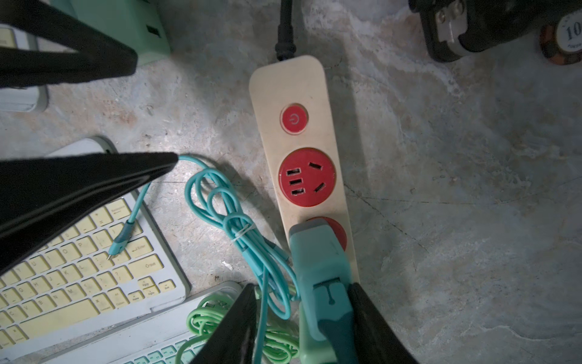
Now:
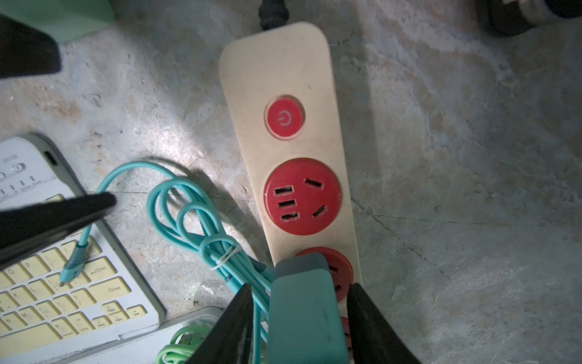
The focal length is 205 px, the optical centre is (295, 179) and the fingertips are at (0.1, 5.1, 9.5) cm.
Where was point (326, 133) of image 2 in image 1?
[323, 129]
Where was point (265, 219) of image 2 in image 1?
[279, 195]
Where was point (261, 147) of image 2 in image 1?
[277, 140]
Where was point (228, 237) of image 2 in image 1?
[245, 215]
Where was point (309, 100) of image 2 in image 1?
[311, 106]
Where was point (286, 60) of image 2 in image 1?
[295, 79]
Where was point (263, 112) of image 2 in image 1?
[279, 115]
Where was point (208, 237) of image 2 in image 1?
[230, 214]
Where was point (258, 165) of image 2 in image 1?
[275, 153]
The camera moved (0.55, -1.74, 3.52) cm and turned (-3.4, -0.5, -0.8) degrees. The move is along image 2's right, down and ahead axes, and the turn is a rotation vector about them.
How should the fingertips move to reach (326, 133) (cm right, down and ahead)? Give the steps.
In image 1: (323, 129)
Lens distortion: small, but non-square pixels can throw off triangulation
Estimated depth ≈ 8.9 cm
Right of the camera = (x - centre x) · depth / focal length = (326 - 295) · 8.9 / 205 = 1.3 cm
Down from the camera = (y - centre y) · depth / focal length = (133 - 179) · 8.9 / 205 = -2.0 cm
From the fingertips = (right, down, depth) - fingertips = (1.3, -2.0, 8.9) - (0.1, 5.1, 9.5) = (1.2, -7.1, -0.6) cm
Would the fingertips close on that exact spot? no
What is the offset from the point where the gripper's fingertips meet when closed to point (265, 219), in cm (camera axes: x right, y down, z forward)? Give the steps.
In image 1: (279, 195)
Lens distortion: small
With the camera's turn undone = (279, 195) rotated by (3.4, 0.5, 0.8) degrees = (281, 183)
Parallax in y = 183 - 219 = -36 px
Pixels from centre = 183 - 179 = 4 px
Depth = (focal length · move down - pixels from centre · move ahead) / parallax = (205 · (-1.74) - 4 · 3.52) / (-36) = (-356.7 - 14.08) / (-36) = -370.78 / (-36) = 10.3 cm
Right of the camera = (x - centre x) · depth / focal length = (265 - 295) · 10.3 / 205 = -1.5 cm
Down from the camera = (y - centre y) · depth / focal length = (219 - 179) · 10.3 / 205 = 2.0 cm
From the fingertips = (right, down, depth) - fingertips = (-1.5, 2.0, 10.3) - (0.1, 5.1, 9.5) = (-1.6, -3.1, 0.8) cm
Would the fingertips close on that exact spot? no
